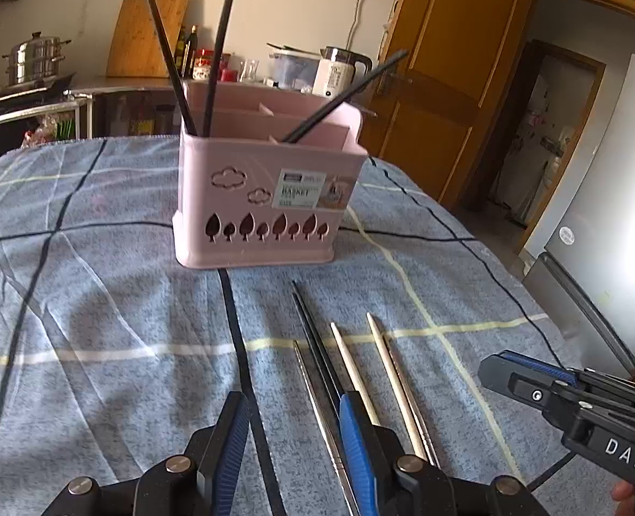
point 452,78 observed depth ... 1.40 m
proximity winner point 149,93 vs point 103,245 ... point 103,245
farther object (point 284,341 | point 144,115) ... point 144,115
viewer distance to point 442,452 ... 0.18 m
